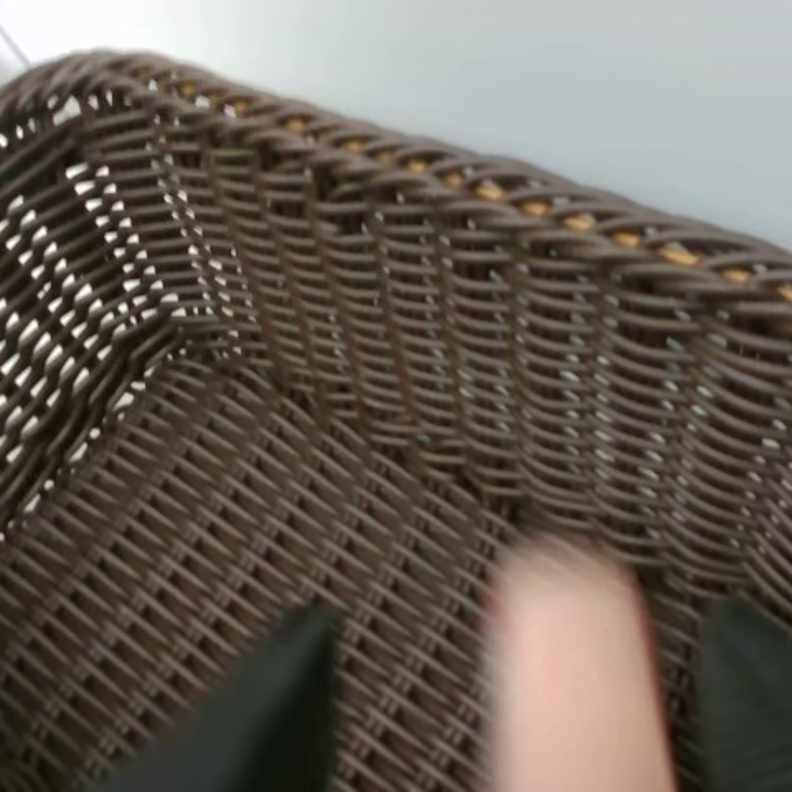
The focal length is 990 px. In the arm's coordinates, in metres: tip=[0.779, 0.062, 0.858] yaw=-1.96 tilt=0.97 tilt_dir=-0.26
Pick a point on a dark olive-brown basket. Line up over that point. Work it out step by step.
Dark olive-brown basket: at (213, 330)
Where the gripper would land: below the image
Error right in the image ≈ -0.116 m
Error up in the image ≈ 0.150 m
Image right, in the arm's axes = (cos(yaw), sin(yaw)) = (cos(-1.96), sin(-1.96)) = (-0.379, -0.925)
Image up, in the arm's axes = (-sin(yaw), cos(yaw)) = (0.925, -0.379)
Move = error right * image right + error up * image up = -0.116 * (-0.379, -0.925) + 0.150 * (0.925, -0.379) = (0.183, 0.050) m
Target = tip + move = (0.779, 0.062) + (0.183, 0.050) = (0.962, 0.112) m
Length of the move = sqrt(0.183^2 + 0.050^2) = 0.190 m
Lined up before moving (within 0.02 m)? 0.190 >= 0.02, so no
